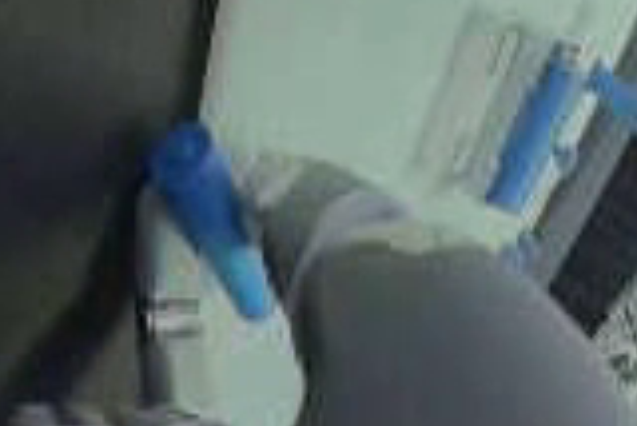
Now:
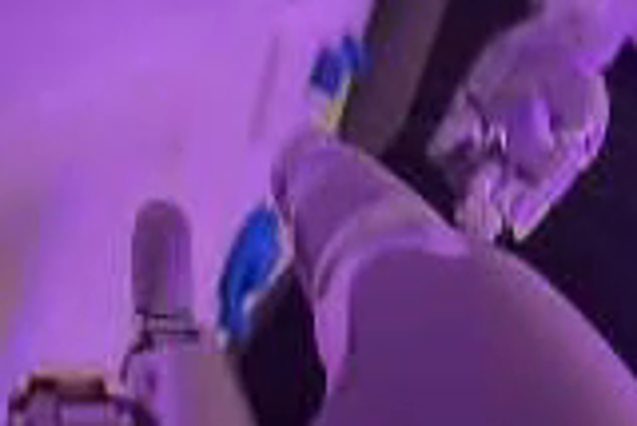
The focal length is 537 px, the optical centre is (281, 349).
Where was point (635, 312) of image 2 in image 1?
out of view
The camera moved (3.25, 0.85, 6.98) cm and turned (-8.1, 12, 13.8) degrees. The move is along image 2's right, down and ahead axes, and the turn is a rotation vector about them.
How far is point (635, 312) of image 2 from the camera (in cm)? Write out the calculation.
Match in image 1: out of view, so can't triangulate
Depth ≈ 129.0 cm
